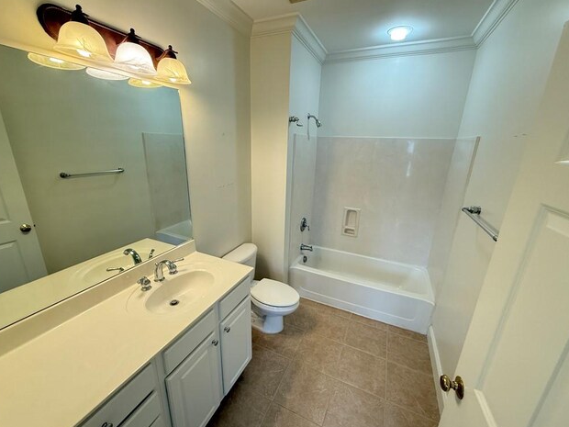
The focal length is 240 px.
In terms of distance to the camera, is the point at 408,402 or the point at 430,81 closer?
the point at 408,402

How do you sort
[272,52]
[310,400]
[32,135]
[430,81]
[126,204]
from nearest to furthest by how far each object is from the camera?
[32,135]
[126,204]
[310,400]
[272,52]
[430,81]

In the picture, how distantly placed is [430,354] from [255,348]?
4.64 feet

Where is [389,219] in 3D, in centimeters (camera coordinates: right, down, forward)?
(117, 6, 266)

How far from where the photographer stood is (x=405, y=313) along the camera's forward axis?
2194mm

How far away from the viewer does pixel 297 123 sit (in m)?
2.17

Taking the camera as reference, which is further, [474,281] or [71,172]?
[474,281]

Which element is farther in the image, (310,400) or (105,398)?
(310,400)

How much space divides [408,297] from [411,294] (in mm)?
59

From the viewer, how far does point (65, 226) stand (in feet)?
3.35

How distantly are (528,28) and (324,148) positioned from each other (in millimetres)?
1750

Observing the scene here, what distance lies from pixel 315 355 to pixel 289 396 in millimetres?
387

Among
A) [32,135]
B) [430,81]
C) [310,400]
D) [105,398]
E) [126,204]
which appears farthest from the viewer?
[430,81]

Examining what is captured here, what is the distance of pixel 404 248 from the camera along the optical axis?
2.67 meters

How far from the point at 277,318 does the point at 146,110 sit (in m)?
1.83

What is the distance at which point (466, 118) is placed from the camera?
79.9 inches

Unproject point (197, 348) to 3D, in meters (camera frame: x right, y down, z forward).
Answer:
(-0.41, 0.64, 1.12)

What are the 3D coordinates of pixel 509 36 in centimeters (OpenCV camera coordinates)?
(130, -102, 139)

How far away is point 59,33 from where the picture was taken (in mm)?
896

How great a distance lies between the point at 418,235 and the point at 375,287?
2.68ft

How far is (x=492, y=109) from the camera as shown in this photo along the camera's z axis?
1502 millimetres

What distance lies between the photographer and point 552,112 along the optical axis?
513mm

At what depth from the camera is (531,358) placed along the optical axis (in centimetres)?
49
